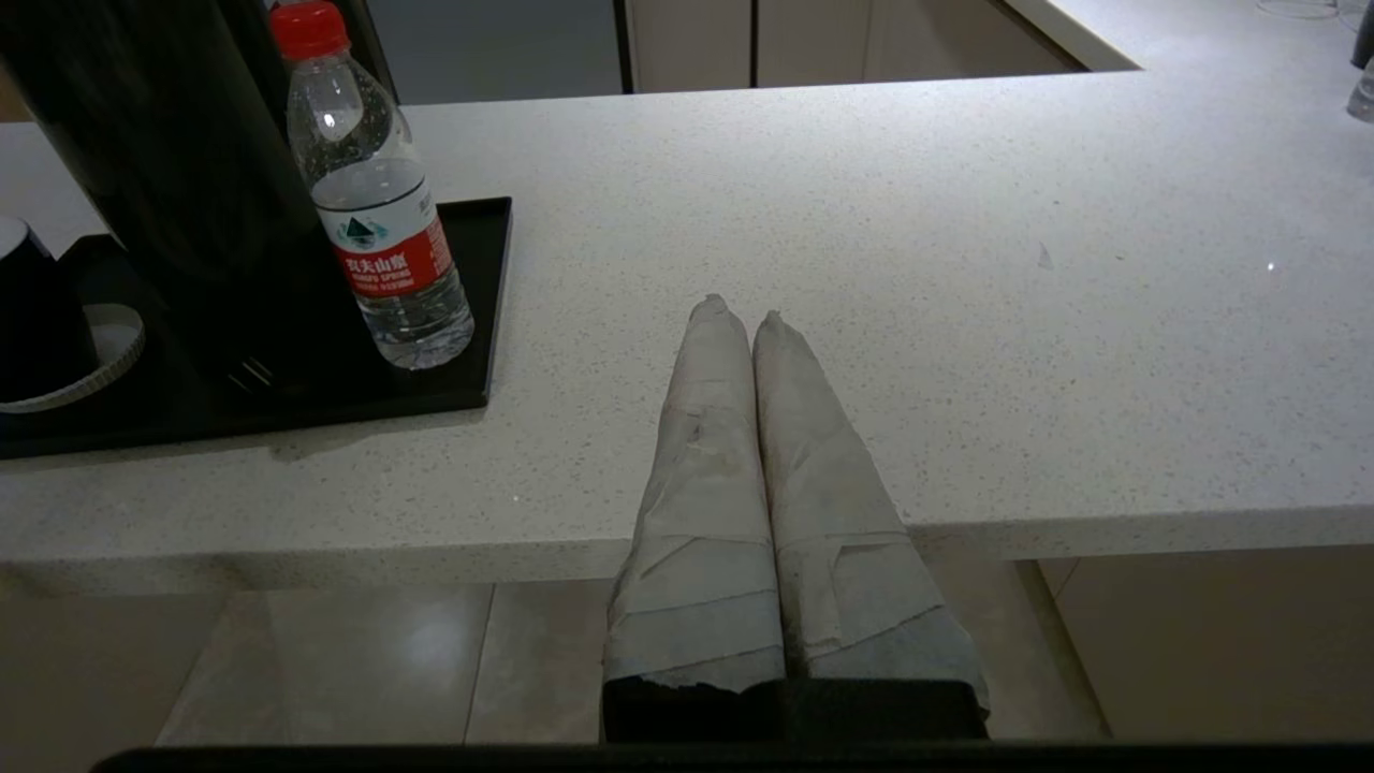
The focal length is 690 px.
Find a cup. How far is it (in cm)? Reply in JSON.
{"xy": [49, 361], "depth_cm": 41.9}
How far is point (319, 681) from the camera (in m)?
1.087
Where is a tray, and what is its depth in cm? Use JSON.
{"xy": [159, 406], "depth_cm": 42.8}
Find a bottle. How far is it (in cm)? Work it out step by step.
Pixel: (355, 154)
Opposite edges: (315, 204), (419, 160)
Span in pixels = √((419 - 315)² + (204 - 160)²) = 113 px
True span ≈ 5.9 cm
Depth = focal length · true span / span in pixels = 690 · 5.9 / 113 = 36.0 cm
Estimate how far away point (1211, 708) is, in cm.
80.7
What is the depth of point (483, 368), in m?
0.431
